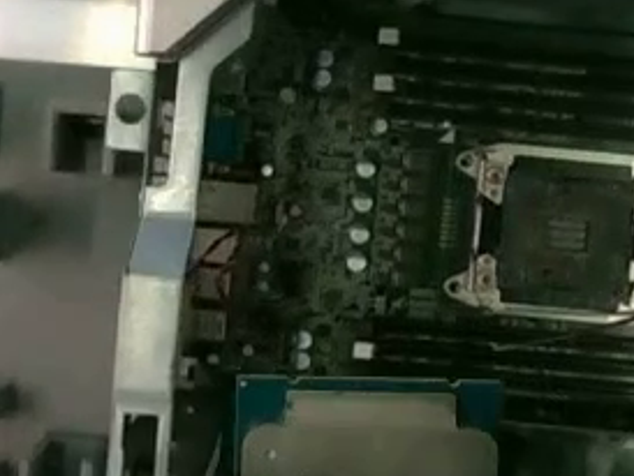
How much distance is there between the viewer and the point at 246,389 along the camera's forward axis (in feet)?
0.511

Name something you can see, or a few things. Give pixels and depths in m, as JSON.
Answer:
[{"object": "motherboard", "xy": [336, 179], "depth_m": 0.409}]

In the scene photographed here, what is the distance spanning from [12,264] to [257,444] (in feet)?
0.979

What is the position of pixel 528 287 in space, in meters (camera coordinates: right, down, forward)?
(0.094, 0.022, 0.410)

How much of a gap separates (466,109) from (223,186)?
0.374 ft

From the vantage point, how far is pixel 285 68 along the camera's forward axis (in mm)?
406

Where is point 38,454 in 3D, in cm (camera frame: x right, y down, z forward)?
(-12.0, 9.3, 40.1)

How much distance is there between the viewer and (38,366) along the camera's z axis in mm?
425

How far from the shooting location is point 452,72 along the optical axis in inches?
15.91

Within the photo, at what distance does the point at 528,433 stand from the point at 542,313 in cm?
5.4

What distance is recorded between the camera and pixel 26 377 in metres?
0.425

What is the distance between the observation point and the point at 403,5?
15.46 inches

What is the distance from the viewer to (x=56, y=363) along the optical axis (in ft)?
1.394

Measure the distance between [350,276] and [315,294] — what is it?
0.018 meters

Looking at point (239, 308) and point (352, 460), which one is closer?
point (352, 460)

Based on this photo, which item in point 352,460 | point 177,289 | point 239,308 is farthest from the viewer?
point 239,308

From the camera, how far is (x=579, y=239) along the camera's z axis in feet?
1.341

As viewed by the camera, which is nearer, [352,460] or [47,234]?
[352,460]
